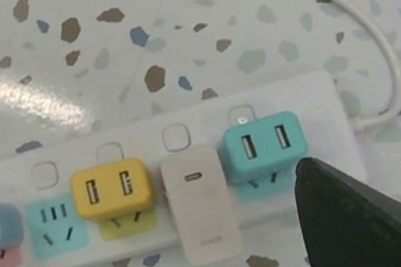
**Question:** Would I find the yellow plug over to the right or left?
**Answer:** left

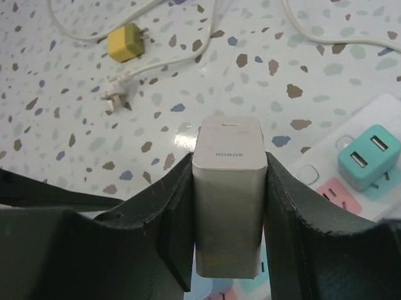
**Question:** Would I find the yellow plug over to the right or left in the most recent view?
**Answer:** left

